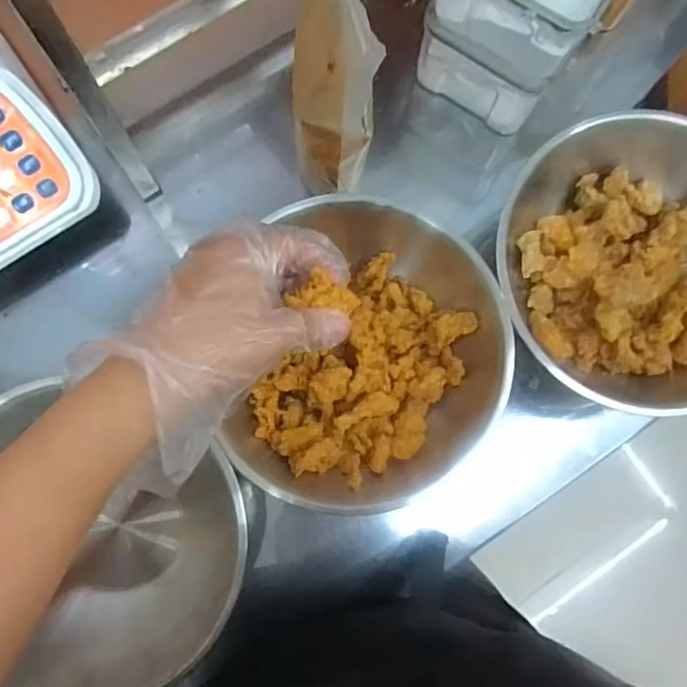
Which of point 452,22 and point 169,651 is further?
point 452,22

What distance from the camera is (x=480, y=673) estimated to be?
38.2 centimetres

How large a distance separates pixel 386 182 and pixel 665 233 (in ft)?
0.869

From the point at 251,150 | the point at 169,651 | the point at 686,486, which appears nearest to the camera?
the point at 169,651

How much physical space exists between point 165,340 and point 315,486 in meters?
0.163

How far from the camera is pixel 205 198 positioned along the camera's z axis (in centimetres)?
78.4

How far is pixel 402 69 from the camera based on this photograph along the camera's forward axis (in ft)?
1.744

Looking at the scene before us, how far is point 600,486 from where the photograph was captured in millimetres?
617

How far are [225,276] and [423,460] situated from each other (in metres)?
0.190

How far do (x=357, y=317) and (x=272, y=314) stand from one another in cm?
9.8

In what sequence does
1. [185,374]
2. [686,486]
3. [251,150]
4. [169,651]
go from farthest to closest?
[251,150] > [686,486] > [169,651] > [185,374]

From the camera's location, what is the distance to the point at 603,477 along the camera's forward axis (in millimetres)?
616

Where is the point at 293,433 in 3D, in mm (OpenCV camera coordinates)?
(-34, 61, 392)

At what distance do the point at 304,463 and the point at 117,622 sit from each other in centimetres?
14.9

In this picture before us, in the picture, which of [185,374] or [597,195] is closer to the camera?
[185,374]

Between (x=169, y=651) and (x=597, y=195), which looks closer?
(x=169, y=651)

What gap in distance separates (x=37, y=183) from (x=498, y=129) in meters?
0.346

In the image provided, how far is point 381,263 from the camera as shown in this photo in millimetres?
422

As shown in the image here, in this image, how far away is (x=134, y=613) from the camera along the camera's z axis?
35.6cm

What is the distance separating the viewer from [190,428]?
0.282m

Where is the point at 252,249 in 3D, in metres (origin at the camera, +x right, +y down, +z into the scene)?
(-0.048, -0.047, 0.313)

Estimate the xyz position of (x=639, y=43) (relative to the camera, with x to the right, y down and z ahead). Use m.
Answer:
(0.285, -0.286, 0.608)

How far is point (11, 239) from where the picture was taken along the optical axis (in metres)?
0.416
